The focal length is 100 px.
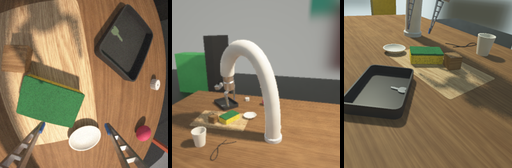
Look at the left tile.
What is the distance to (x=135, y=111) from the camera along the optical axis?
27.9cm

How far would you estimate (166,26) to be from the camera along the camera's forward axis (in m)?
1.565

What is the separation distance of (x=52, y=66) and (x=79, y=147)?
0.693ft

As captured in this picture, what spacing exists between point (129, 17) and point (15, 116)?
0.389 m

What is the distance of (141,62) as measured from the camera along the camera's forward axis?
0.755ft

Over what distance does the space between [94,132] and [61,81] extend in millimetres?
154

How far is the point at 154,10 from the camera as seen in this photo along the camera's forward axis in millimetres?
258

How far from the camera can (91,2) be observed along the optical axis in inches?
7.37

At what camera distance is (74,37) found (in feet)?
0.623

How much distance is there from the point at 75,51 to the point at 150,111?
33.4 centimetres

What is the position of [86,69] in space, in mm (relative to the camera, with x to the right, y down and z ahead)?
(4, -31, 208)

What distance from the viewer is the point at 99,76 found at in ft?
0.724

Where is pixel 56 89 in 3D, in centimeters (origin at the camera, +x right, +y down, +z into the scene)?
(-4.5, 0.9, 15.9)

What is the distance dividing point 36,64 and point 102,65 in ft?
0.456

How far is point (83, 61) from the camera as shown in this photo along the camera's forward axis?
0.670ft

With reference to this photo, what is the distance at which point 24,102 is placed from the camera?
0.145 metres

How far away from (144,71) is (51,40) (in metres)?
0.266

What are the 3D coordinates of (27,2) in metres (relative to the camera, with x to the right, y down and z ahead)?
(-0.119, -0.183, 0.143)
